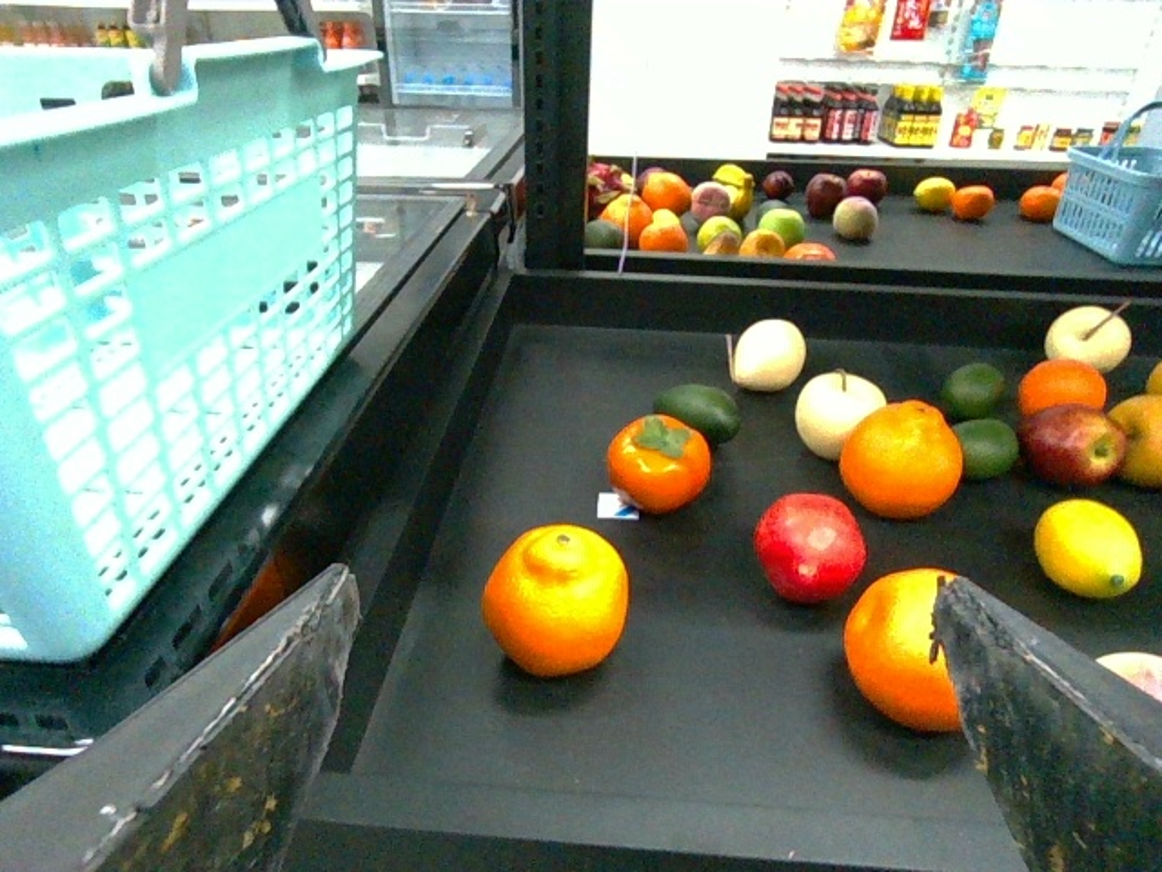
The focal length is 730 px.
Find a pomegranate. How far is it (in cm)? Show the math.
Location: (812, 545)
Edges: (790, 495), (831, 598)
Size in the image = √((831 − 790)² + (598 − 495)²) = 111 px
Real size ≈ 8.2 cm
Depth = focal length × real size ÷ size in the image = 730 × 8.2 ÷ 111 = 53.9 cm
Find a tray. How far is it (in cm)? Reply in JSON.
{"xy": [545, 729], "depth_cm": 45.9}
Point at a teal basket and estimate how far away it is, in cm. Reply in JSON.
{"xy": [162, 327], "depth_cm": 31.5}
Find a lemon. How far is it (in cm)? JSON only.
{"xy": [1086, 549], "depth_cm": 54.4}
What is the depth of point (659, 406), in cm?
71.8
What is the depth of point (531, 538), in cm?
48.2
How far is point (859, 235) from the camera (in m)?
1.264
